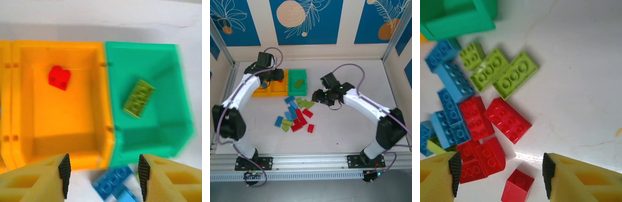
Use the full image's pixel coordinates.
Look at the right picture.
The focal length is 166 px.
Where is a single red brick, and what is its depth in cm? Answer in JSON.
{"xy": [517, 185], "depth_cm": 22.3}
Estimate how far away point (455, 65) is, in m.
0.271
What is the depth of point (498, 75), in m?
0.236
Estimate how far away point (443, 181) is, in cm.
7.0
